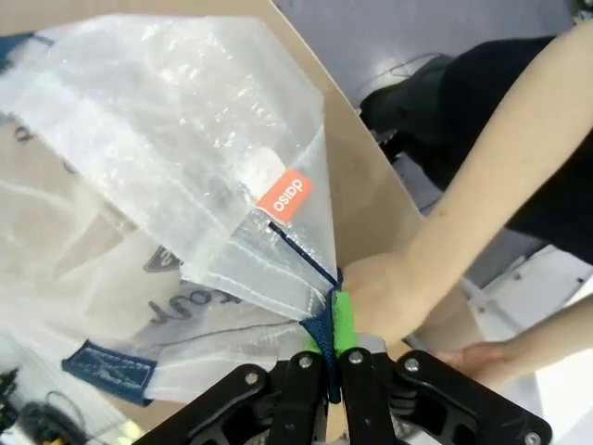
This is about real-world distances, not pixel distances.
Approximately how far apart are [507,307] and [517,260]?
0.341 meters

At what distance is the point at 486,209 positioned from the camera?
224mm

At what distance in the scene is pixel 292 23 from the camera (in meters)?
1.167

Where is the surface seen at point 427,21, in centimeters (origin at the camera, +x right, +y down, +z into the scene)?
(56.7, -90.5, 119.5)

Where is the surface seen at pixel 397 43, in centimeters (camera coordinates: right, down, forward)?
(42.1, -78.0, 121.8)

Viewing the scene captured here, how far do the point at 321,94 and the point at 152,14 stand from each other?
0.808 feet

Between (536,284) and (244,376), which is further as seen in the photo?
(536,284)

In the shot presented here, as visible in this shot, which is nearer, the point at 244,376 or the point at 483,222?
the point at 244,376

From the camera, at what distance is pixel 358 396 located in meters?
0.081

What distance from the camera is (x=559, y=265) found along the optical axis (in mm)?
1303

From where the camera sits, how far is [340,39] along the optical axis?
1200 millimetres

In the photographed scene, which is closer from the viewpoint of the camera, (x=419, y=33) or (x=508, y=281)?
(x=419, y=33)

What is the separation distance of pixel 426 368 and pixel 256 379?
0.165ft

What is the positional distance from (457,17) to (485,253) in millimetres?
1151

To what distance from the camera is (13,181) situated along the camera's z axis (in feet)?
1.217

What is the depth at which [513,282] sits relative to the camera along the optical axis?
145.8 centimetres

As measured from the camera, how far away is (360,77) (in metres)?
1.250
